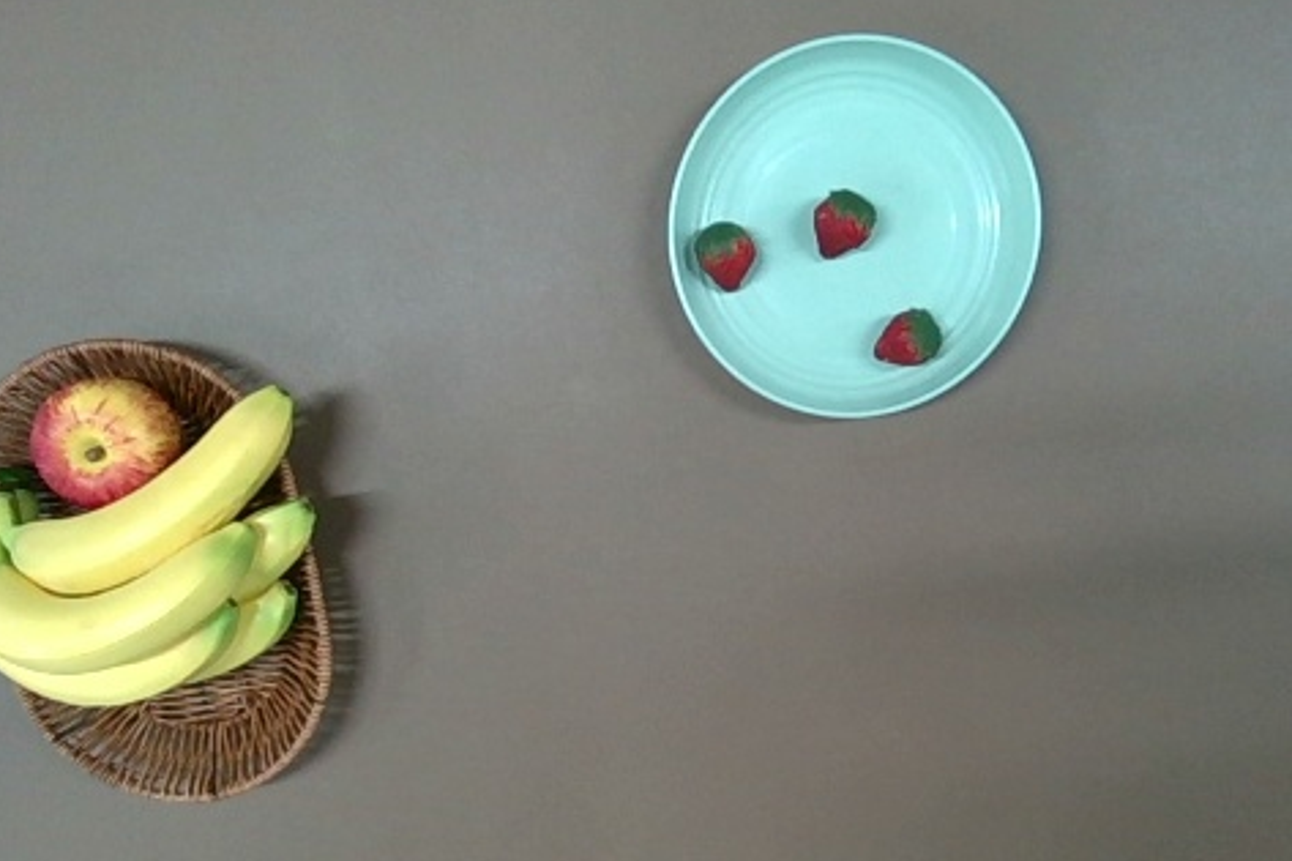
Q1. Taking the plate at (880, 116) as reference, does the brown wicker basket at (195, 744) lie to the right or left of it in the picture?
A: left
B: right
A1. A

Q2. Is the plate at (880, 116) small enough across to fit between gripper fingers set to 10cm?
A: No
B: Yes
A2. A

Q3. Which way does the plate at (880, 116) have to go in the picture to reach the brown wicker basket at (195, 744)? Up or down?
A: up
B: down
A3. B

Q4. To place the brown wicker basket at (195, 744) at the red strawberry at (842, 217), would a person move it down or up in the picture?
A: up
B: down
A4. A

